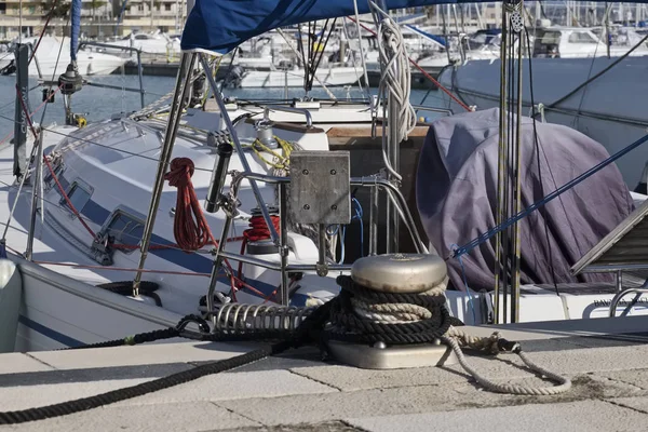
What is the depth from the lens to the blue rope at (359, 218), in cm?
1092.9
